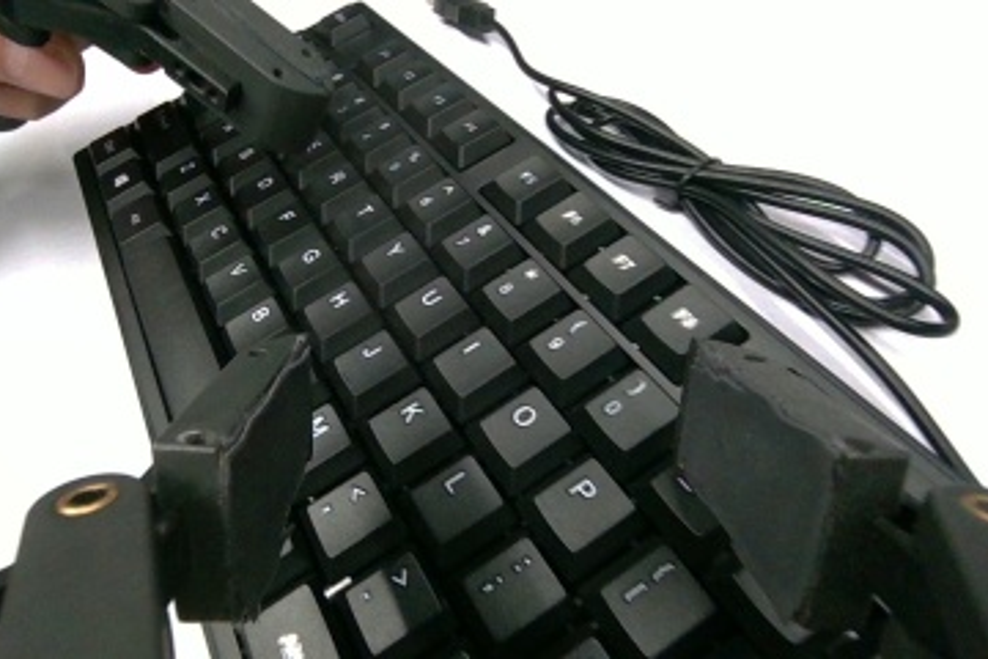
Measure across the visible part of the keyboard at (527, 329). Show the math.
Physical size ≈ 16.2 cm
Edges: (122, 331), (773, 328)
Size in the image = sqrt((773 - 122)^2 + (331 - 328)^2) = 651 px
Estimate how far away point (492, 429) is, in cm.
12.0
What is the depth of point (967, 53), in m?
0.18
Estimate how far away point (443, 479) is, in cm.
11.7
